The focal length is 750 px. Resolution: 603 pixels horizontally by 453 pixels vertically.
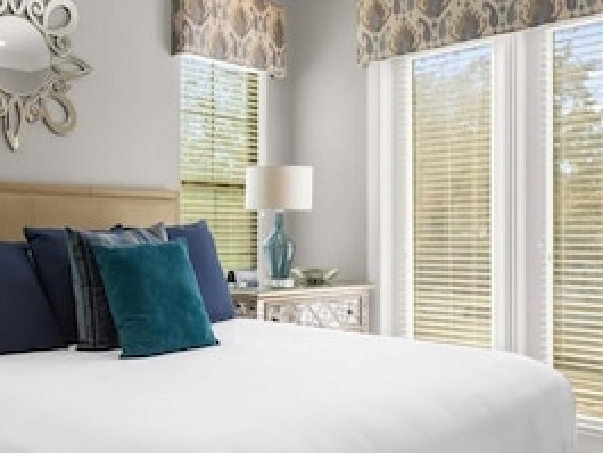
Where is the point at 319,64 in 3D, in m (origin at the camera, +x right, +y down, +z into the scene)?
(0.09, -1.01, 4.80)

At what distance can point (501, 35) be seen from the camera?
4104 mm

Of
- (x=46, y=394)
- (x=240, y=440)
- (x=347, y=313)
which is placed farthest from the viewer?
(x=347, y=313)

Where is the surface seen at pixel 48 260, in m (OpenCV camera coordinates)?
(-0.94, 0.13, 2.67)

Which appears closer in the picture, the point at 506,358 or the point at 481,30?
the point at 506,358

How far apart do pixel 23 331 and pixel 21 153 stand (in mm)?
1183

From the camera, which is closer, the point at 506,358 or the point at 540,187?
the point at 506,358

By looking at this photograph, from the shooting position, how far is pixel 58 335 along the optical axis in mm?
2541

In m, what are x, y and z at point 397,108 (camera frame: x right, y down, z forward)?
(0.53, -0.69, 4.56)

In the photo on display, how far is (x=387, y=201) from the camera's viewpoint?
15.0 ft

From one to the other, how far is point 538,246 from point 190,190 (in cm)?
186

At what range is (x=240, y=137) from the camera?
15.3 feet

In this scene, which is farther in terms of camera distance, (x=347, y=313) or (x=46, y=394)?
(x=347, y=313)

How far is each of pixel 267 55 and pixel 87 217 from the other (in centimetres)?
174

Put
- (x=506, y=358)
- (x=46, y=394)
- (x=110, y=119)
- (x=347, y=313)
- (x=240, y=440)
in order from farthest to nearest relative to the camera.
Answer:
(x=347, y=313)
(x=110, y=119)
(x=506, y=358)
(x=46, y=394)
(x=240, y=440)

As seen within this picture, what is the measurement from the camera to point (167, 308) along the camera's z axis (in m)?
2.50

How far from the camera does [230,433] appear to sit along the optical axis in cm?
155

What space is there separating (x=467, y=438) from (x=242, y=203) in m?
2.86

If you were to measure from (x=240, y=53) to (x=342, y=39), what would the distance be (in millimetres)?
666

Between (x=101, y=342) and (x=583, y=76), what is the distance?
272 cm

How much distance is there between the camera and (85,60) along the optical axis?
3595 millimetres

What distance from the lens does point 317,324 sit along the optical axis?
4.18 meters

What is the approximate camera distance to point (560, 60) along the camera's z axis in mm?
4000
